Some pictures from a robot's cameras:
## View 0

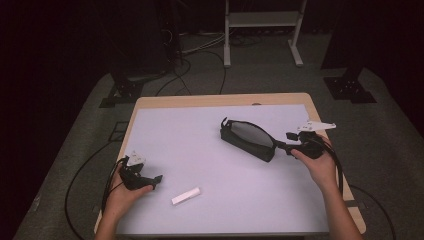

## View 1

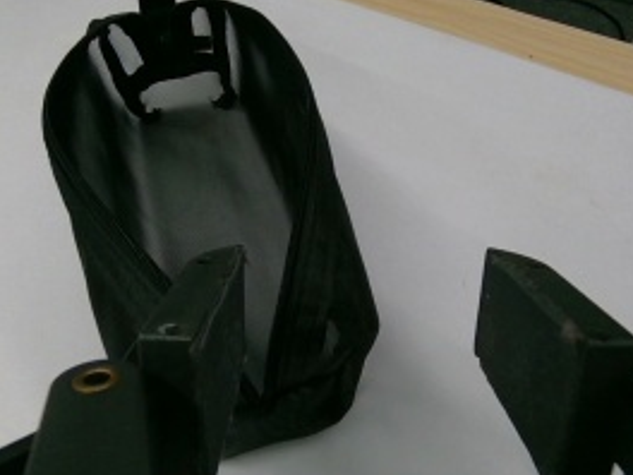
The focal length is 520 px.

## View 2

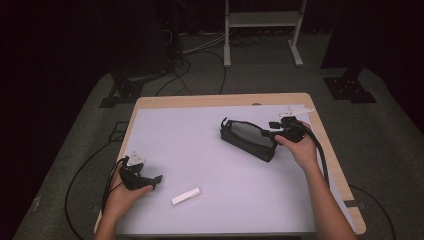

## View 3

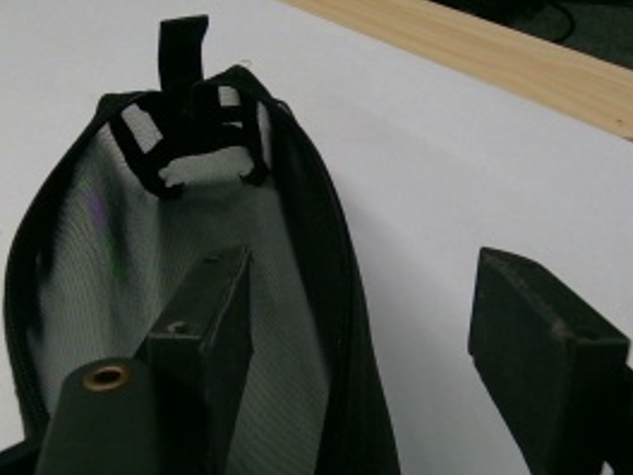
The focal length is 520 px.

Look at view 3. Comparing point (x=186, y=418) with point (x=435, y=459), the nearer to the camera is point (x=186, y=418).
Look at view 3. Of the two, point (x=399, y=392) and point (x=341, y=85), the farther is point (x=341, y=85).
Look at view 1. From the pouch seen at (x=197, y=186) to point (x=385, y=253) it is 0.096 m.
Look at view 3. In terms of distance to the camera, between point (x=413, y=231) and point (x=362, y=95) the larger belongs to point (x=362, y=95).
